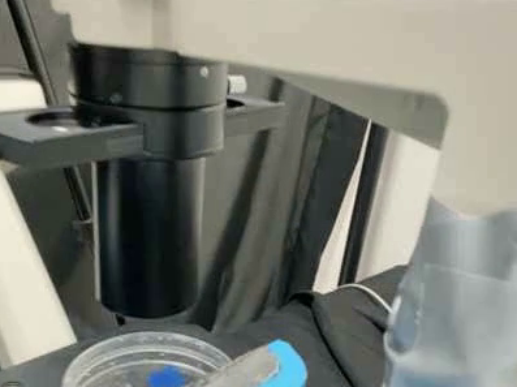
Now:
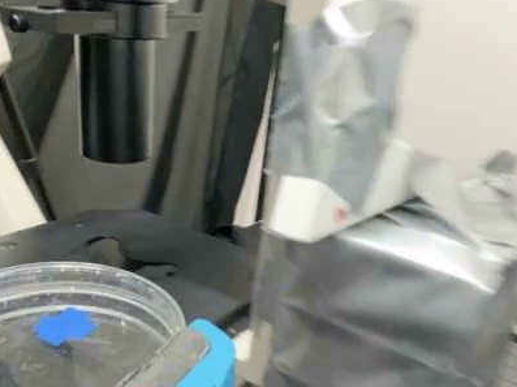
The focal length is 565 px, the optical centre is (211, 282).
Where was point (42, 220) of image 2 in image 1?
[66, 341]
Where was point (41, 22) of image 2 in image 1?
[21, 152]
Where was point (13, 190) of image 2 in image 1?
[35, 301]
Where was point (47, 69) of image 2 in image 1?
hidden
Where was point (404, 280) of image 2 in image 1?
out of view
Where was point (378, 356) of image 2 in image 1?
out of view
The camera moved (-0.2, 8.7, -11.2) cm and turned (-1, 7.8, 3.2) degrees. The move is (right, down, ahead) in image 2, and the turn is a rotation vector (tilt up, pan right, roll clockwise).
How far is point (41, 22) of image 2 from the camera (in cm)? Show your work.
In image 1: (21, 152)
Lens distortion: small
Corrected for the turn = (21, 152) rotated by (1, -7.8, -3.2) degrees = (-78, 147)
Parallax in y = 147 − 22 = 125 px
Pixels from centre = 147 − 282 = -135 px
Depth = (focal length × move down − pixels from centre × move ahead) ÷ parallax = (565 × 8.7 − (-135) × (-11.2)) ÷ 125 = (4915.5 − 1512) ÷ 125 = 3403.5 ÷ 125 = 27.2 cm
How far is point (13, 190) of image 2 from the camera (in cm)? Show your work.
In image 1: (35, 301)
Lens distortion: small
Corrected for the turn = (35, 301) rotated by (1, -7.8, -3.2) degrees = (-52, 304)
Parallax in y = 304 − 190 = 114 px
Pixels from centre = 304 − 282 = 22 px
Depth = (focal length × move down − pixels from centre × move ahead) ÷ parallax = (565 × 8.7 − 22 × (-11.2)) ÷ 114 = (4915.5 − (-246.4)) ÷ 114 = 5161.9 ÷ 114 = 45.3 cm
